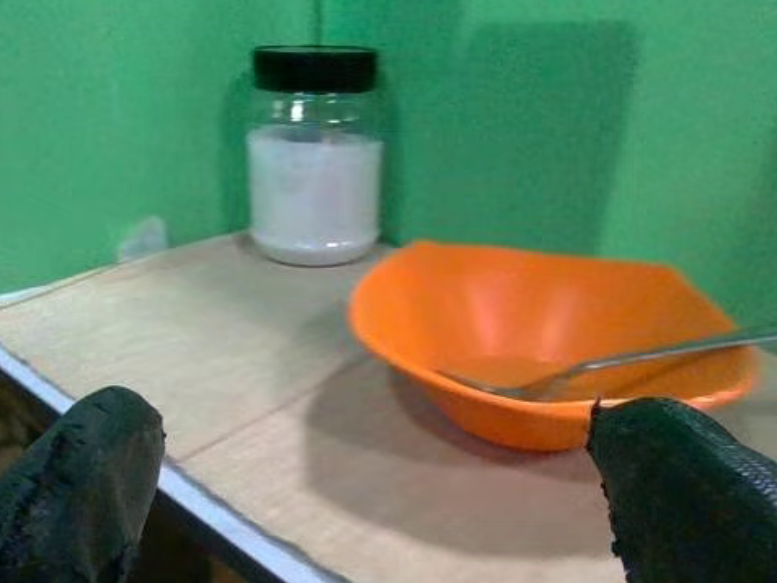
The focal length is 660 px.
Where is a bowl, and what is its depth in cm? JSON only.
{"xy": [546, 340], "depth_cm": 36.1}
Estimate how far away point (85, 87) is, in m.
0.46
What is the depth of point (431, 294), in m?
0.37
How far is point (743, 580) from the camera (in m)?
0.07
